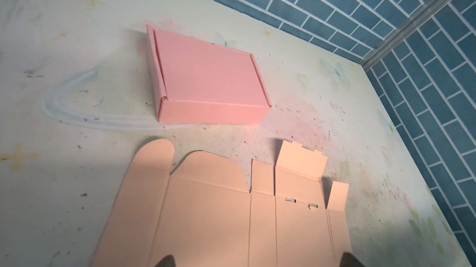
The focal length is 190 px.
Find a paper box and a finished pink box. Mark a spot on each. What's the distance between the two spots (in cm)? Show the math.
Paper box: at (257, 246), depth ≈ 23.4 cm
Finished pink box: at (209, 88), depth ≈ 24.5 cm
Difference across the image ≈ 19.2 cm
Depth difference = 24.5 − 23.4 = 1.1 cm
Total distance = √(difference across the image² + depth difference²) = √(19.2² + 1.1²) = 19.2 cm
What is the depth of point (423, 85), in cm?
63.6
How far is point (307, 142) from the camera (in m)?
0.370
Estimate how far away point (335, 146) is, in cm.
41.2
